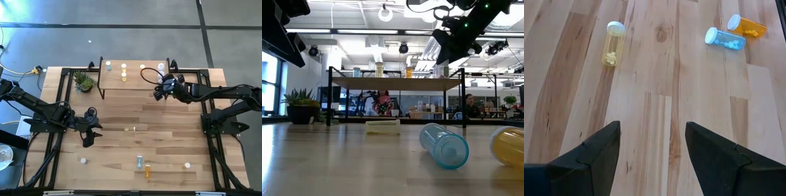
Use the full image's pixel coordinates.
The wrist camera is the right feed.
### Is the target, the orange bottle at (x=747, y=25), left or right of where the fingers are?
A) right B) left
A

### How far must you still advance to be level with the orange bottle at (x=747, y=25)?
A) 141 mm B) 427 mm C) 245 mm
C

